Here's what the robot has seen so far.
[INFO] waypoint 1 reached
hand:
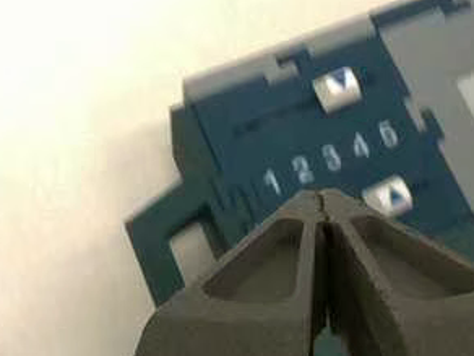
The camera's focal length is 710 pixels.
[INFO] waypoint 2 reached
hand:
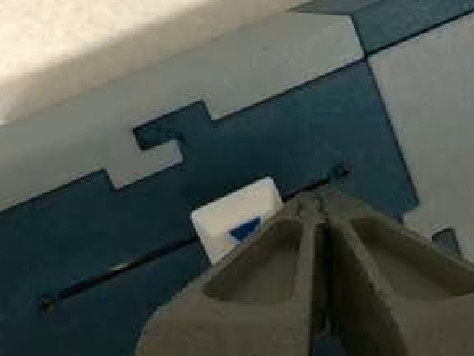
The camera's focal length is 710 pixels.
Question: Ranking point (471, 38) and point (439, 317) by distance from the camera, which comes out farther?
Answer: point (471, 38)

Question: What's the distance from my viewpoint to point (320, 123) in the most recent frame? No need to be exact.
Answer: 16 cm

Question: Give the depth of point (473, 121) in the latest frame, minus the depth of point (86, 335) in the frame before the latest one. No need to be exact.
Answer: -22 cm

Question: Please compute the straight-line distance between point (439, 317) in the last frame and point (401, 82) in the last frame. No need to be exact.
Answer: 8 cm

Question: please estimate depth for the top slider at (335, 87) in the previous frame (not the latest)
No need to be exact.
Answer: 31 cm

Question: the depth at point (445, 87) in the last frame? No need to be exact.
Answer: 16 cm

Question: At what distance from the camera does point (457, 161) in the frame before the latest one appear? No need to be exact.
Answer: 33 cm

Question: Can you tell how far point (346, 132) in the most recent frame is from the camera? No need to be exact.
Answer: 16 cm

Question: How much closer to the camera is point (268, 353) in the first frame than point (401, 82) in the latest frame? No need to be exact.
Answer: 8 cm

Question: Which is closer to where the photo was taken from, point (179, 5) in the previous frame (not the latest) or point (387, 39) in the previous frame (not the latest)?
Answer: point (387, 39) in the previous frame (not the latest)

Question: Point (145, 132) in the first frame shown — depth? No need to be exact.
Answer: 41 cm

